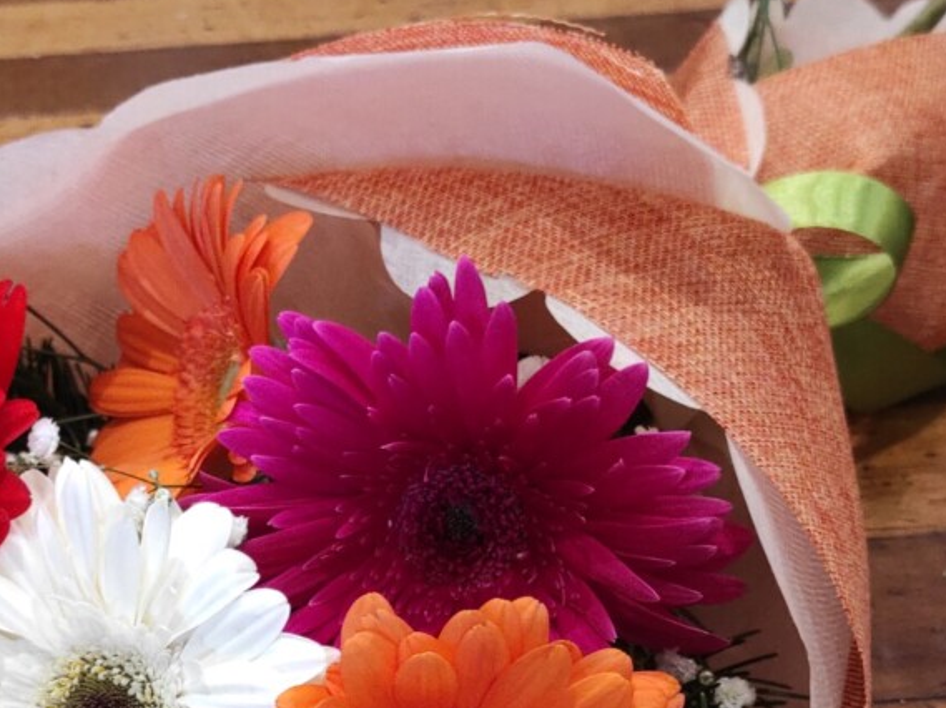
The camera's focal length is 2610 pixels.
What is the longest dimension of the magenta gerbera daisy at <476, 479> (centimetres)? 10.4
